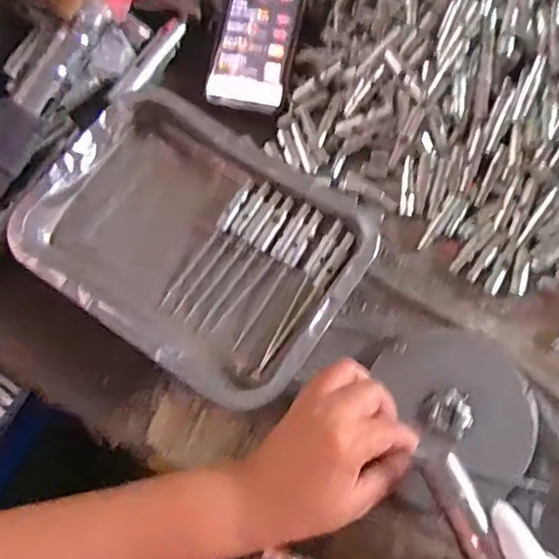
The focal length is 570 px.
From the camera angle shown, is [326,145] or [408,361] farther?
[326,145]

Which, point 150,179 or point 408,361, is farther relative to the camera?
point 150,179

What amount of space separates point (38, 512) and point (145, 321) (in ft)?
0.471

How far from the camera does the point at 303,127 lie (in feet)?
1.628

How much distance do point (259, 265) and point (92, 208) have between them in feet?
0.490

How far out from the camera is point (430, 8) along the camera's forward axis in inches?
17.85

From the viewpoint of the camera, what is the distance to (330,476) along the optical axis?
1.169 ft

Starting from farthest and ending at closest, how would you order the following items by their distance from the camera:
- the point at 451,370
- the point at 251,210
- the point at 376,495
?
1. the point at 251,210
2. the point at 451,370
3. the point at 376,495

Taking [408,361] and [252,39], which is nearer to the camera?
[408,361]

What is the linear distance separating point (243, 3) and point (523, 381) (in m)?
0.398

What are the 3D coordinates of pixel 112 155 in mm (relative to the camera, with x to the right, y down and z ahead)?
(-142, -108, 500)

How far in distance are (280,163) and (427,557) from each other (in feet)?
1.052

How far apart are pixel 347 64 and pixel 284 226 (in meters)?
0.154

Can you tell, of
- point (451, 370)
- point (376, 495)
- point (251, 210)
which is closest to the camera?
point (376, 495)

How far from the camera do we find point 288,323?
45.4cm

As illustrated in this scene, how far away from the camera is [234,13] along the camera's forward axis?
0.508m

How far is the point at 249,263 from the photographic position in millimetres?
472

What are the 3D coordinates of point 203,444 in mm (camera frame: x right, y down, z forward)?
(-55, 122, 437)

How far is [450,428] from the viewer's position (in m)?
0.415

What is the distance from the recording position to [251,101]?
50.9 centimetres

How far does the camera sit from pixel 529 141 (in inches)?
17.20

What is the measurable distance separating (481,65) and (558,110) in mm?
70

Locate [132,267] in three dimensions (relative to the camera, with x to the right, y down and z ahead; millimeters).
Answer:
(-117, -11, 470)
